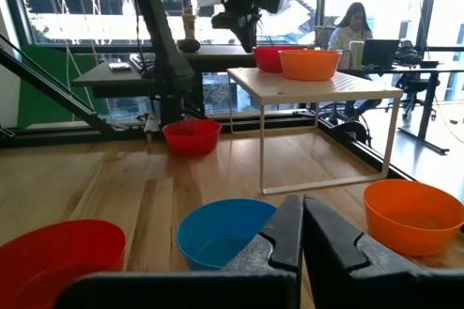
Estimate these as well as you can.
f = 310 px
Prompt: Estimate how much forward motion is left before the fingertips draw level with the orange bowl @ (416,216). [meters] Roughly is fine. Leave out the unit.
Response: 0.27

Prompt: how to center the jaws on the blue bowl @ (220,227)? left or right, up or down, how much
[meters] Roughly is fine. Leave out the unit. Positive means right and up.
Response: (-0.08, -0.15)

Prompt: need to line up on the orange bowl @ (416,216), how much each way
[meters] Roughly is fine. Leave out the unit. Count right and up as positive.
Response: (+0.18, -0.17)

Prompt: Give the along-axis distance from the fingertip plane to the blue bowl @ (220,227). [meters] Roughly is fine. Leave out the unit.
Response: 0.22

